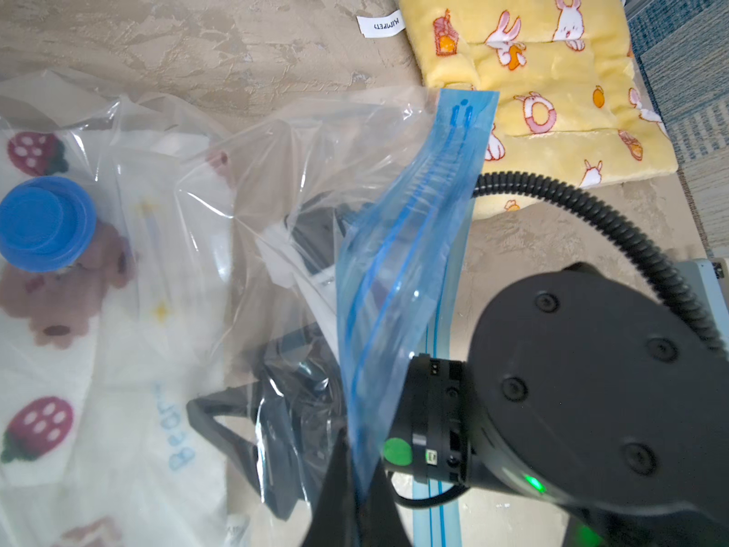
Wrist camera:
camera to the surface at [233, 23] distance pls 27.5 cm.
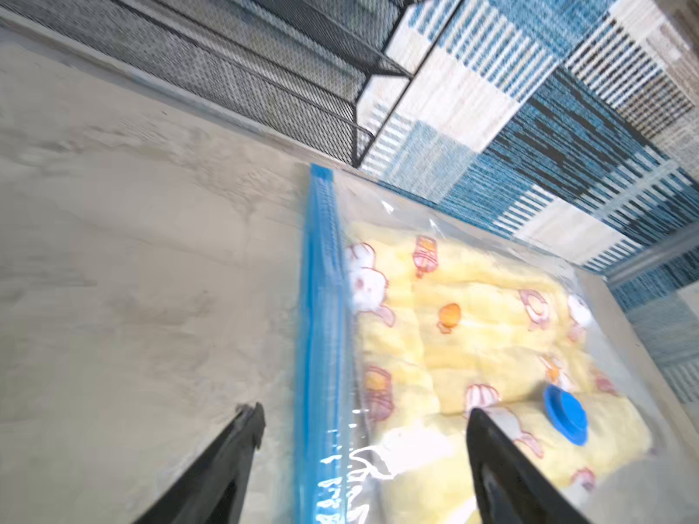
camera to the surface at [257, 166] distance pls 34.7 cm.
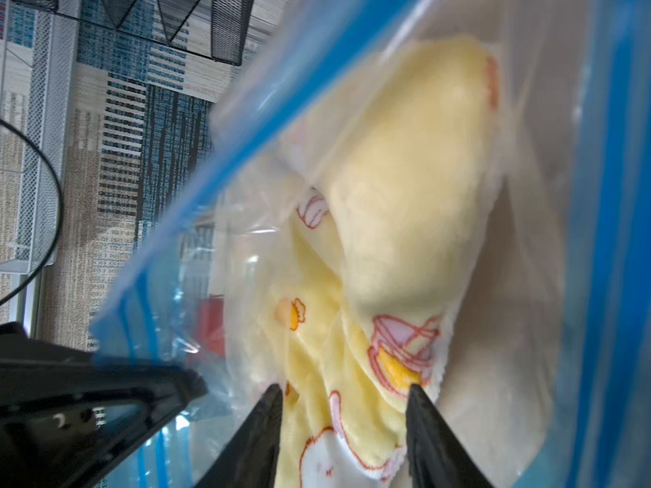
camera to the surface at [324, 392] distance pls 14.7 cm.
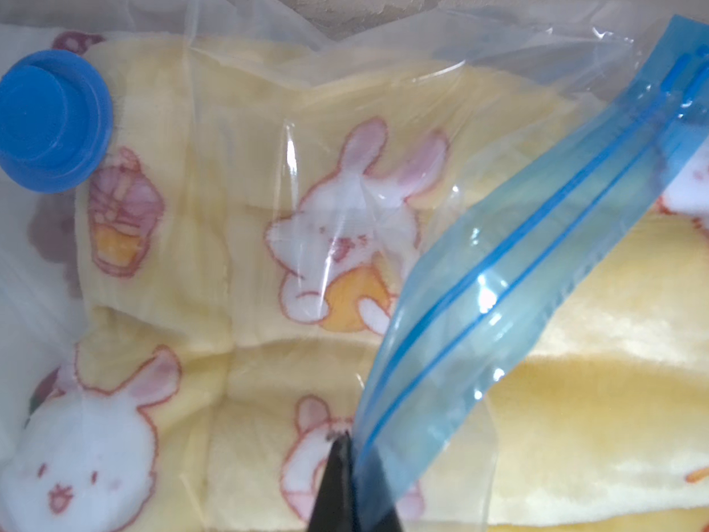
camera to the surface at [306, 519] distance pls 16.2 cm.
